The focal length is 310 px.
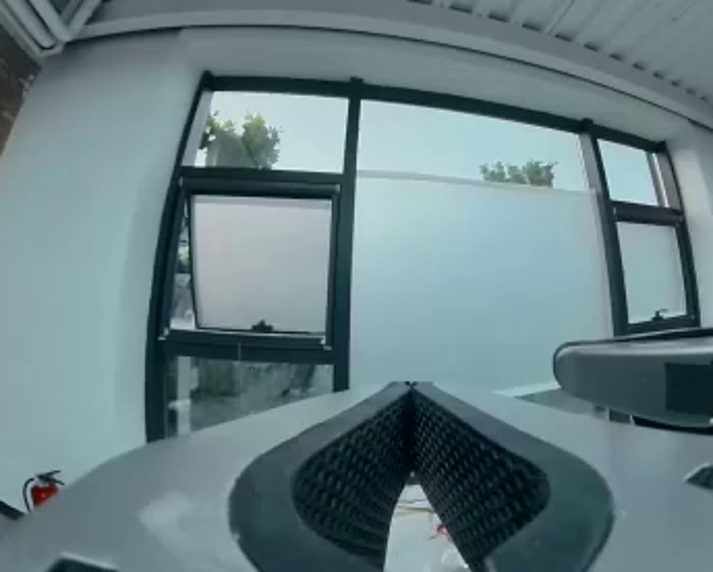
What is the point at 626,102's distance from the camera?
4.710 ft

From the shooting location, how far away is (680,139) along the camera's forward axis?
5.041 feet

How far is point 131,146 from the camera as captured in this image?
48.44 inches

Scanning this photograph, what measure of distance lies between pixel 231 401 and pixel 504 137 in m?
2.19

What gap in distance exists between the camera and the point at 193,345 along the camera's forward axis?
145.8 cm

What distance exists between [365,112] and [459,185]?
2.296 feet

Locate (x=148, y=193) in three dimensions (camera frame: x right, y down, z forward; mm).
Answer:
(-979, -390, 1311)

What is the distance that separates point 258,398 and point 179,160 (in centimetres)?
128.6

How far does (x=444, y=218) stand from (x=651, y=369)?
161.9 centimetres

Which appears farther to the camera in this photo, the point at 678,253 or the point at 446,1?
the point at 678,253

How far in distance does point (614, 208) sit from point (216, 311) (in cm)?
259.6

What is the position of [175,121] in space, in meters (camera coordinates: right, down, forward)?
(-0.978, -0.814, 1.411)

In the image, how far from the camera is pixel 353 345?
151.3 cm

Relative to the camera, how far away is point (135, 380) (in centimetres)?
130.9

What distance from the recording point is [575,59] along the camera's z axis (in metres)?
1.30

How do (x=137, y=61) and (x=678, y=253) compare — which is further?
(x=678, y=253)

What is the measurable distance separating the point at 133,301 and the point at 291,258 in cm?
80.7

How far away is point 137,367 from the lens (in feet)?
4.37

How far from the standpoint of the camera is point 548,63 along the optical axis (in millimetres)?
1343

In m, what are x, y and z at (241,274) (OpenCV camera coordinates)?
(-0.648, -0.053, 1.756)

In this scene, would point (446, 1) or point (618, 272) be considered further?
point (618, 272)
